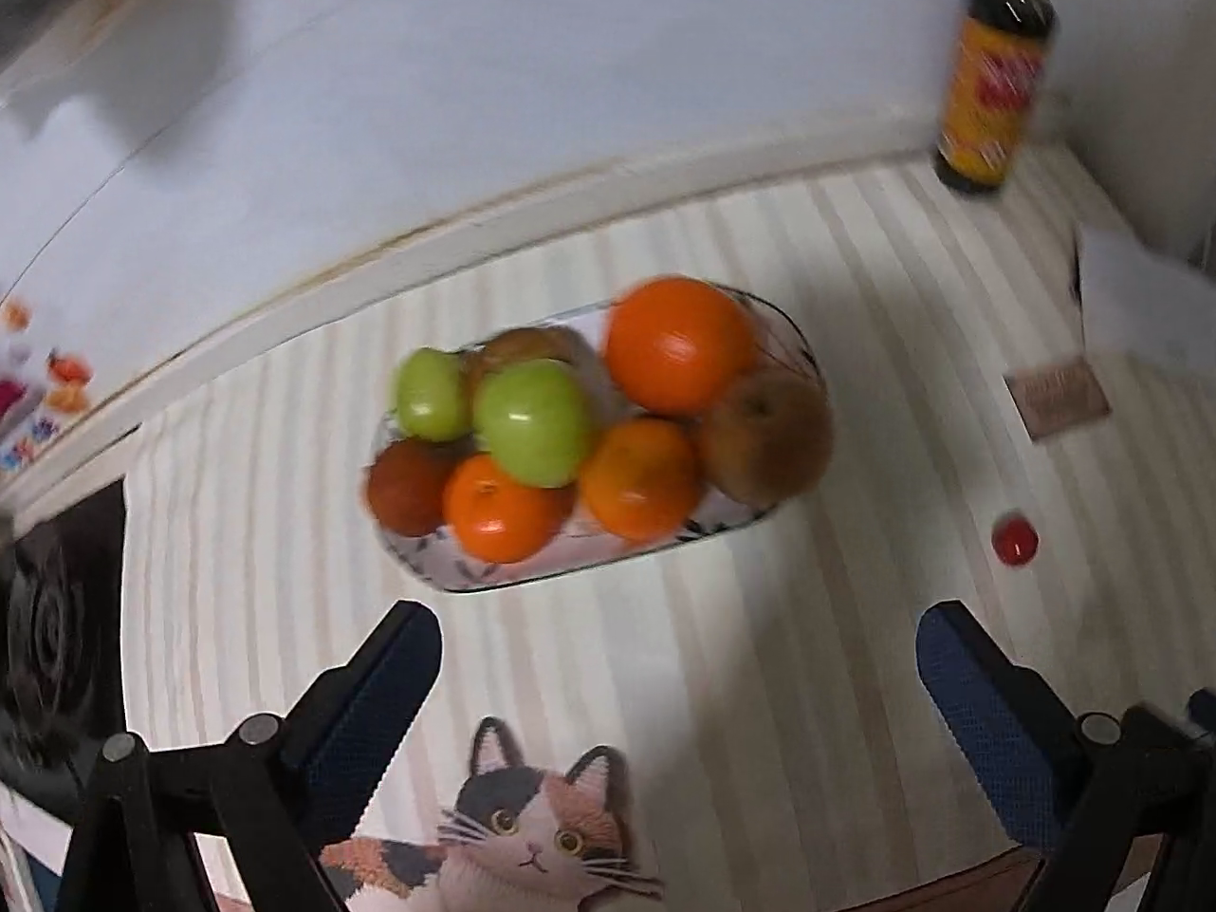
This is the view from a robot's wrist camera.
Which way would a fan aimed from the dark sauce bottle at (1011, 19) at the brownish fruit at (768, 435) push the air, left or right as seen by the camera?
left
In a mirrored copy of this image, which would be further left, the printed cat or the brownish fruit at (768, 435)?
the brownish fruit
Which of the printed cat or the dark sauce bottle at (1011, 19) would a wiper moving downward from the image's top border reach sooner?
the dark sauce bottle
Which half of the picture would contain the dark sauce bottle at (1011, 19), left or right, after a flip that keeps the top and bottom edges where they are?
left
